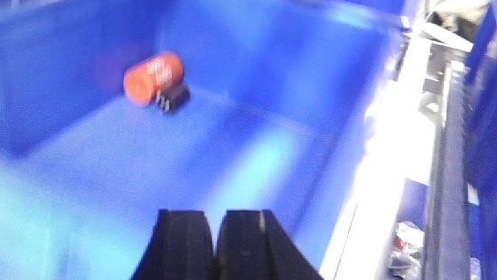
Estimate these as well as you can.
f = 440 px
To pick up the orange cylinder, how wide is it across?
[A] 1.0 inches
[B] 1.7 inches
[B]
Find the distance between the cylindrical capacitor located at x=171, y=98 and the orange cylinder located at x=160, y=71.
[A] 1.0 inches
[B] 0.3 inches
[C] 1.8 inches
[D] 0.6 inches
[C]
what is distance of the orange cylinder to the camera
[A] 22.4 inches
[B] 13.8 inches
[A]
